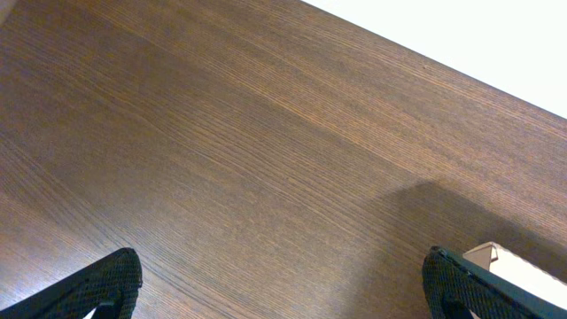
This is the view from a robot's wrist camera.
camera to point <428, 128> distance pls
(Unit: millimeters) approximately 372 millimeters
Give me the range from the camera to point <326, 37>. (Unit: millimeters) approximately 395 millimeters
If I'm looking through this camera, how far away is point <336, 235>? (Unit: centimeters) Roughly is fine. approximately 36 centimeters
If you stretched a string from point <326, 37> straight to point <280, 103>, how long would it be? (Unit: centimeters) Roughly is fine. approximately 11 centimeters
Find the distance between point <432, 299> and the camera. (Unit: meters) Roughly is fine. approximately 0.09 meters
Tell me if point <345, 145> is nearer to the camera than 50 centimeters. yes
